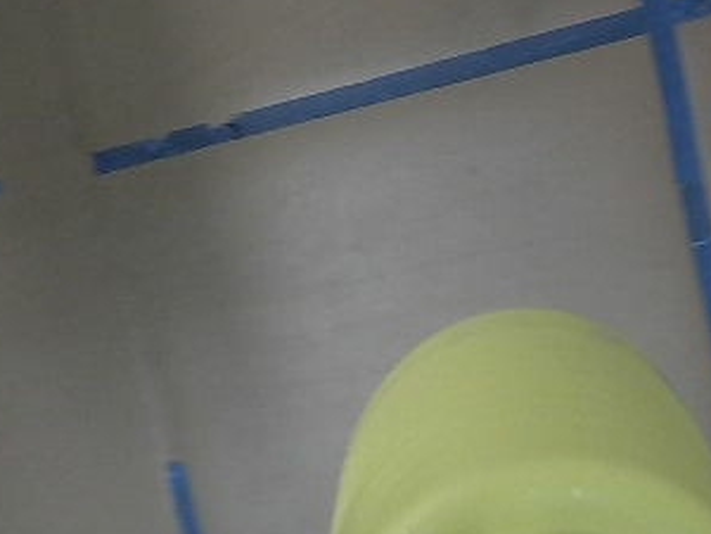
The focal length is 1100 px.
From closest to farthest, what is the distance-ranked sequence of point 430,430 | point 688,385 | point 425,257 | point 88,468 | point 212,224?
point 430,430 → point 688,385 → point 425,257 → point 212,224 → point 88,468

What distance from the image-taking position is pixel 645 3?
0.390 m

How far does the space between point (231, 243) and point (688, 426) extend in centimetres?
32.6

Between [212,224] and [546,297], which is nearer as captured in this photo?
[546,297]

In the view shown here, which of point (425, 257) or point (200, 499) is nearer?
point (425, 257)

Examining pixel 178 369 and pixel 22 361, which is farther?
pixel 22 361

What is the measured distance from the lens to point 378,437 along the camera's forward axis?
6.86 inches

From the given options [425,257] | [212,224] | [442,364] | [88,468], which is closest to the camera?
[442,364]

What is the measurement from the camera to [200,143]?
0.473 meters

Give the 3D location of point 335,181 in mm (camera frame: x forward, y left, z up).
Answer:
(452, 8, 35)

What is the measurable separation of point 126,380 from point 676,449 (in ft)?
1.275

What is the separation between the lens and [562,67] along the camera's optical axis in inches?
16.01

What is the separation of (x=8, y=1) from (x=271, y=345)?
0.191 m

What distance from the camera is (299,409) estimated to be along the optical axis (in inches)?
18.88

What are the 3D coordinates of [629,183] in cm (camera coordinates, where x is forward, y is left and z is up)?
(40.6, -10.3, 3.1)

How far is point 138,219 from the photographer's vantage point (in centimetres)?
49.2

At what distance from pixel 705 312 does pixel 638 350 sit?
3.0 cm

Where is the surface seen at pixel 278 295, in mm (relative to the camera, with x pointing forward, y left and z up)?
(473, 32, -12)

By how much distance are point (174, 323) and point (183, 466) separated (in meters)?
0.065

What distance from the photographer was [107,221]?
1.635ft

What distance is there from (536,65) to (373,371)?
14.4 centimetres

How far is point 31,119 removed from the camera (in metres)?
0.503

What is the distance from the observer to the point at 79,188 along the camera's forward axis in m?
0.500
